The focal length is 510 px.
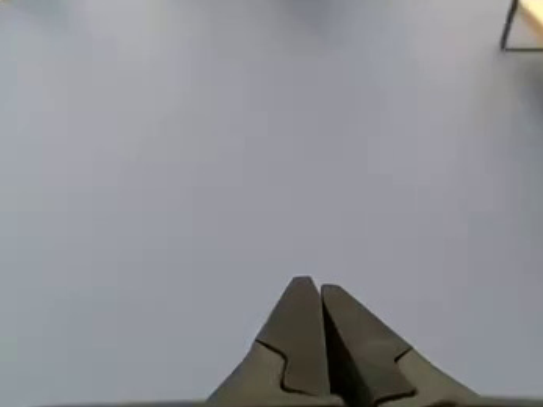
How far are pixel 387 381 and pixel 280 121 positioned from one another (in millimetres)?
319

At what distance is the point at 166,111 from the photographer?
382 millimetres

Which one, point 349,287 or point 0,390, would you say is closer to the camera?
point 0,390

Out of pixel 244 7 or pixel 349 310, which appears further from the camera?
pixel 244 7

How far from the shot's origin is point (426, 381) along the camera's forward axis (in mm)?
64

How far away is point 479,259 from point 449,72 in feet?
0.746

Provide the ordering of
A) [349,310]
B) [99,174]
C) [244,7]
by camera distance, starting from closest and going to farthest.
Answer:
[349,310]
[99,174]
[244,7]

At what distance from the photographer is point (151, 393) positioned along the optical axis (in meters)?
0.205

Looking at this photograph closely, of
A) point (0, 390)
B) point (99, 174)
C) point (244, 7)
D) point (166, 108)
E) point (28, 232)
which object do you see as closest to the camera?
point (0, 390)

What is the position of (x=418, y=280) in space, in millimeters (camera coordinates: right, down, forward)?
(75, 39, 255)

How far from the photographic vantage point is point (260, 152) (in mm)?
342

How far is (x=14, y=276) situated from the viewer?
0.253 metres

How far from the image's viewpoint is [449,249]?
27.3 cm

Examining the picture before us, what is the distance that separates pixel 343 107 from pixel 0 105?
26.0 centimetres

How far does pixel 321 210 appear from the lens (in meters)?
0.297

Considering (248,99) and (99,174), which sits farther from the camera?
(248,99)

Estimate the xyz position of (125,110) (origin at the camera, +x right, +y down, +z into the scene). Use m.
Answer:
(-0.109, -0.070, 0.383)

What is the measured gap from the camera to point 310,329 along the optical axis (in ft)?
0.260

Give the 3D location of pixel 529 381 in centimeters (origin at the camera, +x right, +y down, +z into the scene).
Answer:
(11.0, 7.6, 21.2)

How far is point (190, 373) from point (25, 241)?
12.6 cm

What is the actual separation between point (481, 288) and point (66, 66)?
1.217 ft

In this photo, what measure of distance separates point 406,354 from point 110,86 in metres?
0.387

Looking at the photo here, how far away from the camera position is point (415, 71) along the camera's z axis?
0.439 meters
